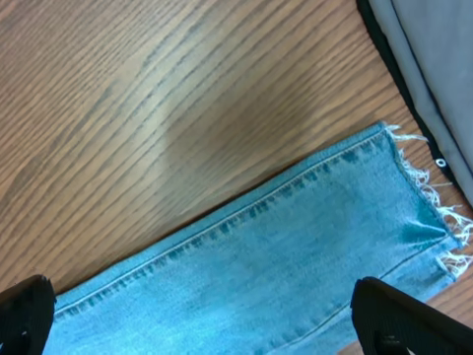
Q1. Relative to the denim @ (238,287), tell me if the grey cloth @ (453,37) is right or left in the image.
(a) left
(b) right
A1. b

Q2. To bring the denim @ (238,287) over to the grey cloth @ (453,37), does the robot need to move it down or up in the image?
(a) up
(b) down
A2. a

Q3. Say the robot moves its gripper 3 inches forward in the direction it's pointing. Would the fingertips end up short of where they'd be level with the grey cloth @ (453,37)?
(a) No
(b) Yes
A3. b

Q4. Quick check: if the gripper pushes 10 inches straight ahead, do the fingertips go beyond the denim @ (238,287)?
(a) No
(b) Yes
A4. b

